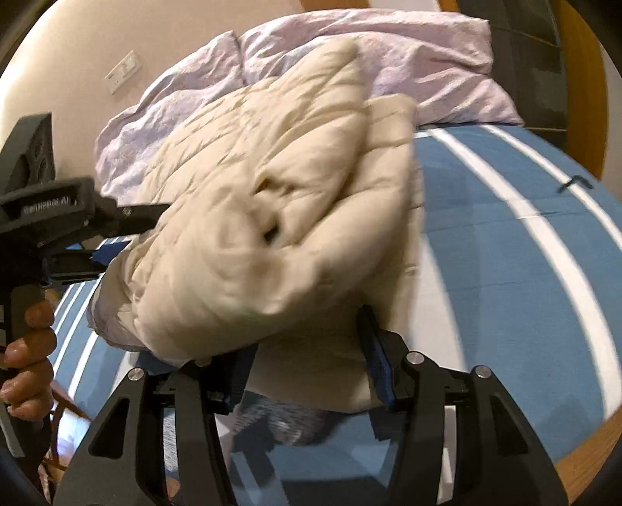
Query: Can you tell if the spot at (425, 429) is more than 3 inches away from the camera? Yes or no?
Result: No.
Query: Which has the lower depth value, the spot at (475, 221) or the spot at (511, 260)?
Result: The spot at (511, 260).
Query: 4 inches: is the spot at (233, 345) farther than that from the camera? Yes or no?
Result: No.
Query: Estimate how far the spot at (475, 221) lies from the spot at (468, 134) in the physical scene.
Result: 10.3 inches.
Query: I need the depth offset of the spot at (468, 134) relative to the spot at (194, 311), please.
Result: 9.9 inches.
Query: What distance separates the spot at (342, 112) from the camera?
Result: 3.5 inches.
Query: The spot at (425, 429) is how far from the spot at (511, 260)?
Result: 6.1 inches.
